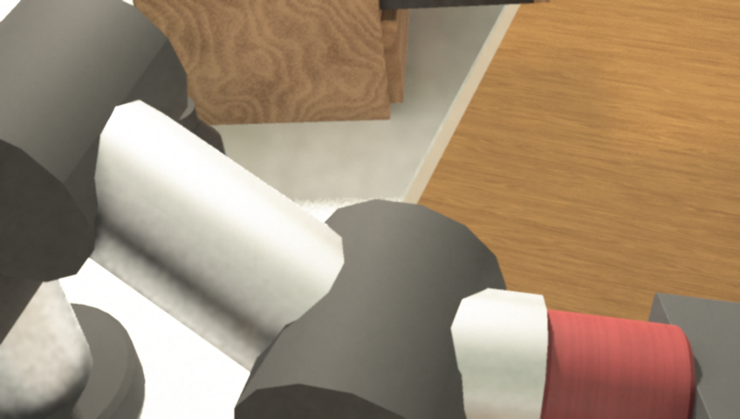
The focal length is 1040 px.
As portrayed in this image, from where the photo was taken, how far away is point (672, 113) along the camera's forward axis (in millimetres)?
2078

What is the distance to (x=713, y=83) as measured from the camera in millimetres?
2132

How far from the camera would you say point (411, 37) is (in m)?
0.955

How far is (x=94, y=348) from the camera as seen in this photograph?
2.220 ft

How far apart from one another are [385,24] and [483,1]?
7.9cm

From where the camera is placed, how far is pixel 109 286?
76.4cm

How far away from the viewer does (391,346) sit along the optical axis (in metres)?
0.415

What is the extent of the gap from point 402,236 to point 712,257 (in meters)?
1.462

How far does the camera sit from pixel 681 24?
2.288 metres

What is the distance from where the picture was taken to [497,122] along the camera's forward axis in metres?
2.107

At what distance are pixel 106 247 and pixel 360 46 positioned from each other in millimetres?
407

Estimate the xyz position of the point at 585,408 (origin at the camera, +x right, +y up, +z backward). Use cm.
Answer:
(9.0, -8.3, -43.5)

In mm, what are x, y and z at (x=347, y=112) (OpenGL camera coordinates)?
(-19, 81, -870)

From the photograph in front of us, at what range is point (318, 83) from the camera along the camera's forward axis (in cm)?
85.1

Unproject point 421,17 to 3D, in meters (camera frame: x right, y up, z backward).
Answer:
(0.049, 0.181, -0.978)

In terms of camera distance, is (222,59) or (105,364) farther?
(222,59)

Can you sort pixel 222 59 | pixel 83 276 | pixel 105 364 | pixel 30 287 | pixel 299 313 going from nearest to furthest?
1. pixel 299 313
2. pixel 30 287
3. pixel 105 364
4. pixel 83 276
5. pixel 222 59

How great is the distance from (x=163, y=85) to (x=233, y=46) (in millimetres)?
340

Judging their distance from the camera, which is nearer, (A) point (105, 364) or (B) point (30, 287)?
(B) point (30, 287)

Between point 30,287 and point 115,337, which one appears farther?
point 115,337

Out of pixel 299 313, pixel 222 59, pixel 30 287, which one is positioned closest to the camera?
pixel 299 313

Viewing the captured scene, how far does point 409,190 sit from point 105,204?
15.37 inches

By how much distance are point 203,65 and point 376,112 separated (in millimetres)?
147
